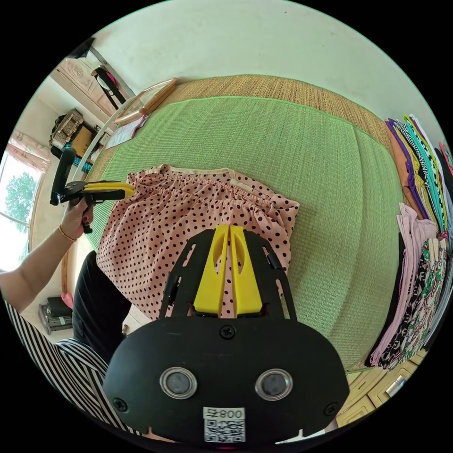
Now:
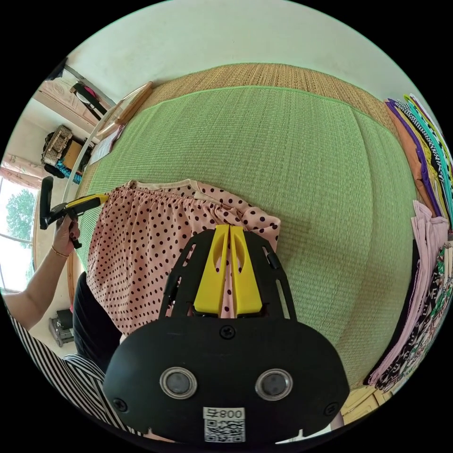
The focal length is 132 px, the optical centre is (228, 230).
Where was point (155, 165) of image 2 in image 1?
[188, 154]
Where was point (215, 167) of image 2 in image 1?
[246, 162]
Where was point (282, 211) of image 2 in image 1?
[297, 198]
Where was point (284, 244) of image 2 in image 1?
[299, 221]
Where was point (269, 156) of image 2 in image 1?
[288, 159]
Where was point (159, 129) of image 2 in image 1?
[190, 123]
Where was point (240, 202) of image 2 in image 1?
[267, 189]
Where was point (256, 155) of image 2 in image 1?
[278, 157]
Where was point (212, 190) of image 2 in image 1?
[245, 179]
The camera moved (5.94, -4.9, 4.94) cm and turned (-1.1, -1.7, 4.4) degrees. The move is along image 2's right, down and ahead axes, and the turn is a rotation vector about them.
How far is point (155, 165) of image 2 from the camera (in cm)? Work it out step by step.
In image 1: (188, 154)
Lens distortion: too large to triangulate
Depth by eye ≈ 26.3 cm
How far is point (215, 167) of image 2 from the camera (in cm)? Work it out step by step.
In image 1: (246, 162)
Lens distortion: too large to triangulate
Depth by eye ≈ 21.8 cm
